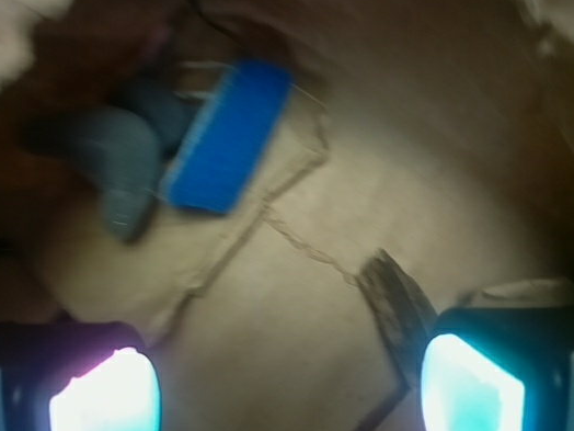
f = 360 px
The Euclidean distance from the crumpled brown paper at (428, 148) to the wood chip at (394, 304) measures 7 centimetres.
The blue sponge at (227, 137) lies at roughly 15 centimetres from the camera.
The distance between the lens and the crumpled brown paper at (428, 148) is 17 centimetres.
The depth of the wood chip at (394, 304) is 15 centimetres.
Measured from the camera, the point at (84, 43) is 14 centimetres away.
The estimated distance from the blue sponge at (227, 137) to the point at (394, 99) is 8 centimetres.
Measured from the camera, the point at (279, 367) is 16 centimetres away.
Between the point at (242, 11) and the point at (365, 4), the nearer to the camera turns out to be the point at (365, 4).
